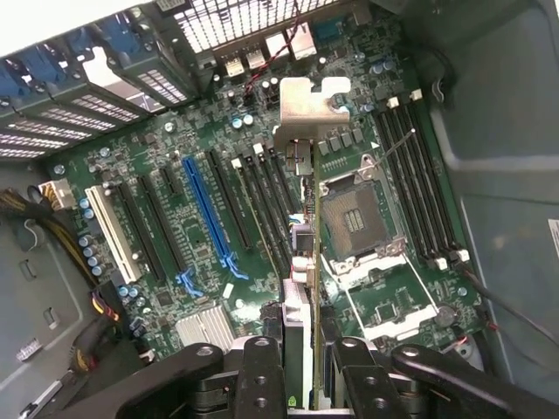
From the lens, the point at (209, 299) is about 0.308 m away.
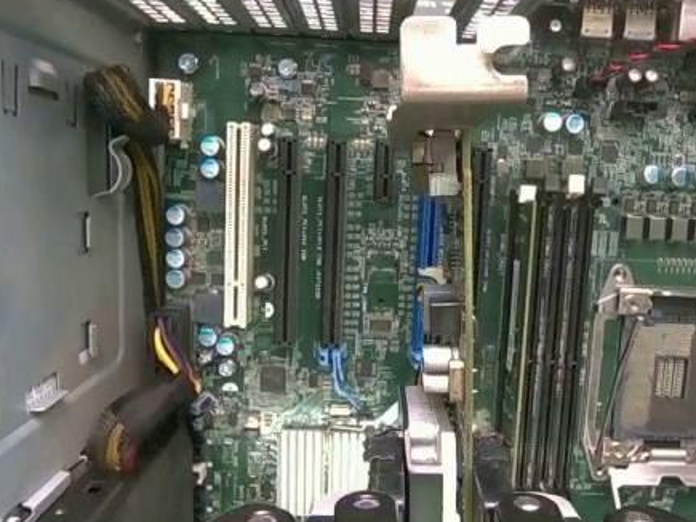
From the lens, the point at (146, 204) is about 0.265 m away.
